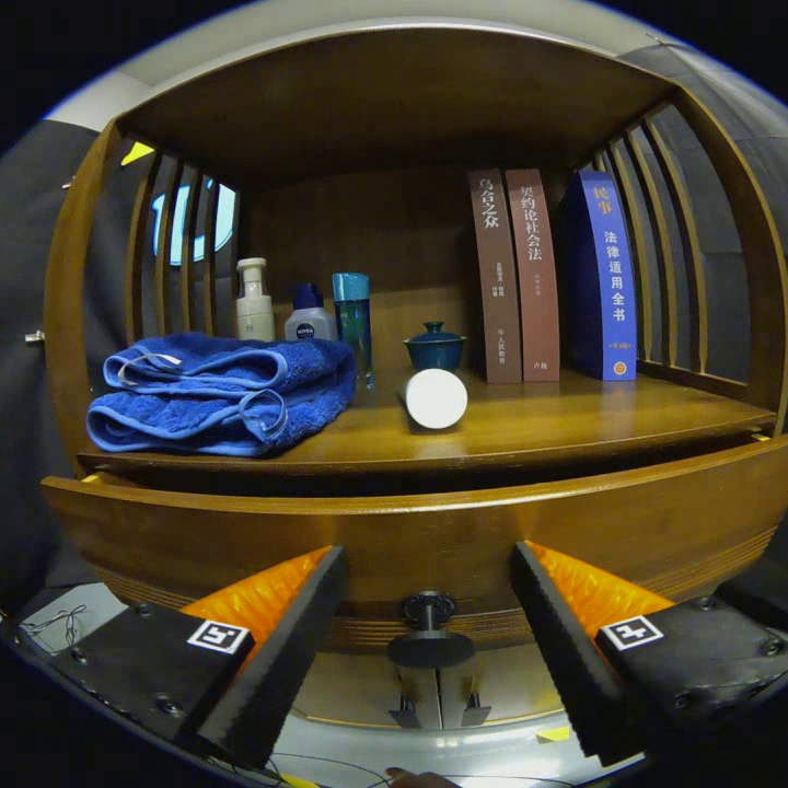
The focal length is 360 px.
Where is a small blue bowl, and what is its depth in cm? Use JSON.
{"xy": [436, 348], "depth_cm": 38.1}
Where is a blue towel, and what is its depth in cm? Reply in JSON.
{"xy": [217, 395], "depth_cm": 18.0}
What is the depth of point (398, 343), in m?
0.50
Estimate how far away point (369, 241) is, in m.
0.45
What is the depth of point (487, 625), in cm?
13.9
